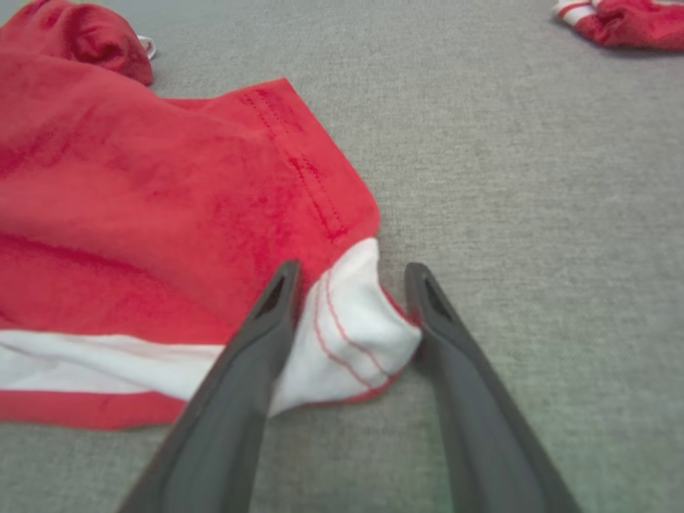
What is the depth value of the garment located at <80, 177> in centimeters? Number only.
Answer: 12.8
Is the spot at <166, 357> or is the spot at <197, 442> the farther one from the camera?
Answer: spot at <166, 357>
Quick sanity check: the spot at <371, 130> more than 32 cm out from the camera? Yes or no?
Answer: no
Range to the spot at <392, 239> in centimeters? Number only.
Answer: 10.8
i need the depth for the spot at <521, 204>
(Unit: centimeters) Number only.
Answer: 10.8
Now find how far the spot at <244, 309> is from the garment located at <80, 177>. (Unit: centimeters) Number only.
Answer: 8.6
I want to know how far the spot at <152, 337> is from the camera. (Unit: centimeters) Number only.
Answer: 10.0
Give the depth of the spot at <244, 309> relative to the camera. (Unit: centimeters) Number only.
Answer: 9.8
